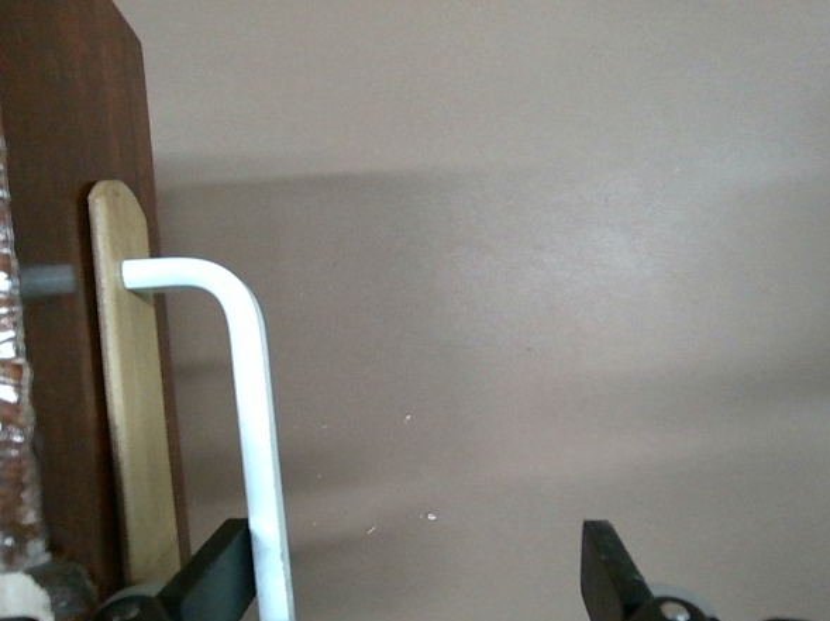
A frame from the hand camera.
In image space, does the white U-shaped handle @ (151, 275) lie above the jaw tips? Yes.
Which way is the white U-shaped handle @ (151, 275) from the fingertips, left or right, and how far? Left: 2.7 in.
